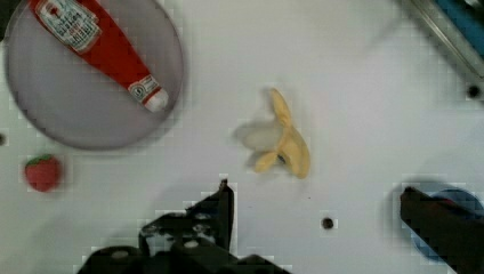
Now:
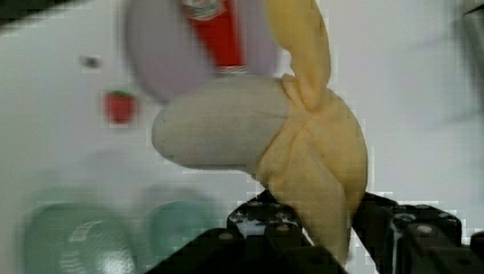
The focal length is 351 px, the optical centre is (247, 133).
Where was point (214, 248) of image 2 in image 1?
on the gripper
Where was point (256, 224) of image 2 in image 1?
on the gripper
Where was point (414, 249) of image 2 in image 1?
on the gripper
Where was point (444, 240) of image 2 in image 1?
on the gripper
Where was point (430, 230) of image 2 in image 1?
on the gripper
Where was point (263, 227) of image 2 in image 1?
on the gripper
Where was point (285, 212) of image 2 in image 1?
on the gripper
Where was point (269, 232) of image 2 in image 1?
on the gripper
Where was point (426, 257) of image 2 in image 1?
on the gripper
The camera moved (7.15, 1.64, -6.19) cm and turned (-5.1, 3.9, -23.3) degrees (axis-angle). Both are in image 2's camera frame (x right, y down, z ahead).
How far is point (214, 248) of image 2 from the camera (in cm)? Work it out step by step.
Match in image 1: it moves with the camera, so can't triangulate
Depth ≈ 10.0 cm
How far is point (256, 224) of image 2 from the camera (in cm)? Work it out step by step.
Match in image 1: it moves with the camera, so can't triangulate
Depth ≈ 11.8 cm
